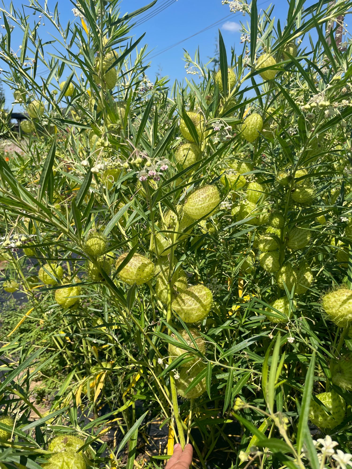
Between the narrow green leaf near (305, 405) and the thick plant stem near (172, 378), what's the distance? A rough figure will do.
Straight-line distance, the narrow green leaf near (305, 405) to the thick plant stem near (172, 378): 297 mm.
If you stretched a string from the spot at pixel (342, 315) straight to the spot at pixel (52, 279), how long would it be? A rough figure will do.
The estimated distance from the spot at pixel (52, 279) to the spot at pixel (342, 315) is 552 mm.
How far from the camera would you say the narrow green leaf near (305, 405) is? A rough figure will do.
Seen from the camera, the narrow green leaf near (305, 405) lies at a depth of 310 mm.
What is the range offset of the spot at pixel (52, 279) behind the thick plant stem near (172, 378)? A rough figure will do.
The spot at pixel (52, 279) is more remote from the camera than the thick plant stem near (172, 378) by 228 mm.
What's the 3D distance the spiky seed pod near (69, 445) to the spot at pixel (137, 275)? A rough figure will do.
A straight line from the spiky seed pod near (69, 445) to the spot at pixel (137, 275) would be 225 mm long.
